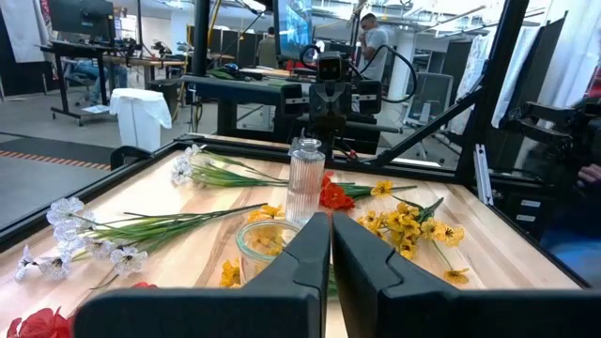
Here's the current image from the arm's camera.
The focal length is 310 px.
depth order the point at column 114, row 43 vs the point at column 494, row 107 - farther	point at column 114, row 43
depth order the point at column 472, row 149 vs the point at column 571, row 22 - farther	point at column 571, row 22
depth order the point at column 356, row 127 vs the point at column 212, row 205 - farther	point at column 356, row 127
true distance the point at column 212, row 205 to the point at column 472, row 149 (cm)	60.8
